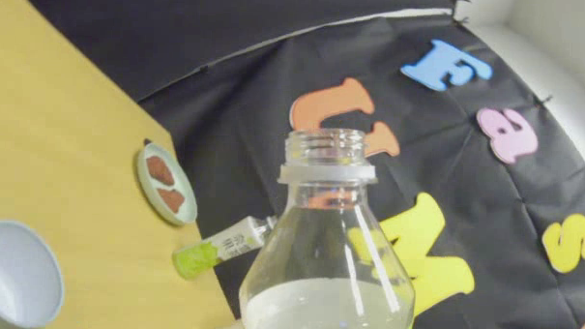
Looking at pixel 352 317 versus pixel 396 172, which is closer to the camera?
pixel 352 317

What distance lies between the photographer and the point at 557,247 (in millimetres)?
655

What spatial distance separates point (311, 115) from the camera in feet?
3.145

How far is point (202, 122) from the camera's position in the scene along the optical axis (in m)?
0.980

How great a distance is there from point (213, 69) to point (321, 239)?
111.9 cm

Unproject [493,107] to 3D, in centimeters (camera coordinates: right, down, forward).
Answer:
(67.4, -27.7, 91.5)

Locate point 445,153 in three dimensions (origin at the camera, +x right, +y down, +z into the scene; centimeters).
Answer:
(44.6, -5.9, 85.4)

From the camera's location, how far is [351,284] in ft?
0.268

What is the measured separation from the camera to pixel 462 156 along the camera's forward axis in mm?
840

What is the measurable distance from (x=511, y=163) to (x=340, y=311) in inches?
38.29

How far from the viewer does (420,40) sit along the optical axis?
1105mm

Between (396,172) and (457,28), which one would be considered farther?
(457,28)

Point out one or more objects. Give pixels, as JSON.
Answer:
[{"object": "white cup", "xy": [4, 289]}, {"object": "small round dish", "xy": [164, 182]}, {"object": "uncapped clear bottle", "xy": [326, 314]}, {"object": "wooden table", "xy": [24, 130]}]

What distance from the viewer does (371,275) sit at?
84 mm

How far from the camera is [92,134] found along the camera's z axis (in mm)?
540

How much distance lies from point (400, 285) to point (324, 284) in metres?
0.026

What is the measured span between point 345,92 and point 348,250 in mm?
974
